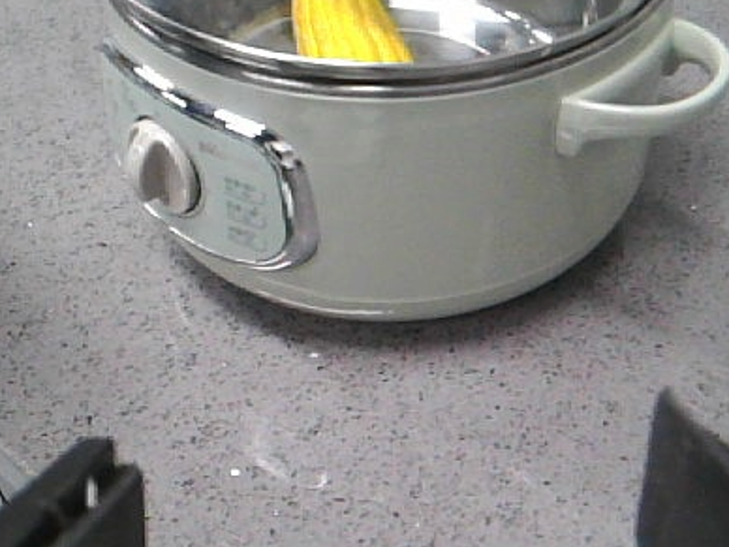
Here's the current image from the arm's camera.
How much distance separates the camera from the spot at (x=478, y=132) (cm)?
about 31.7 centimetres
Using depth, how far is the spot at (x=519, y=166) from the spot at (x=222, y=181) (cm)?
about 10.9 centimetres
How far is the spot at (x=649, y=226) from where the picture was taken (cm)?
about 44.9 centimetres
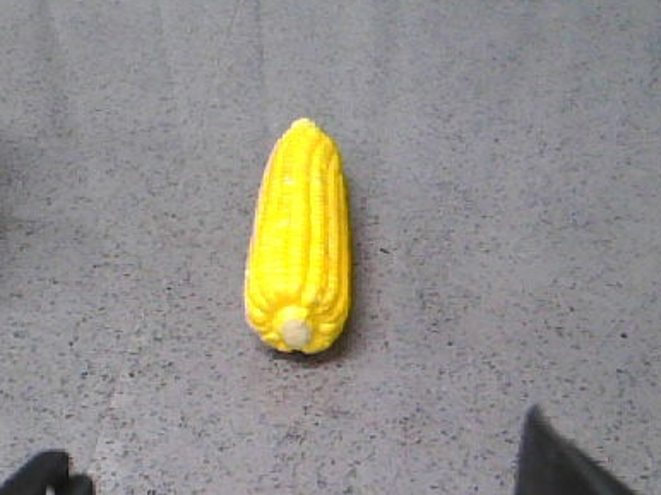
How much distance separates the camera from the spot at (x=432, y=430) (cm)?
about 36.5 centimetres
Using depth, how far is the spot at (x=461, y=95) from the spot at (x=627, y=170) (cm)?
about 12.7 centimetres
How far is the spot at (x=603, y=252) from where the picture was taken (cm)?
about 46.2 centimetres
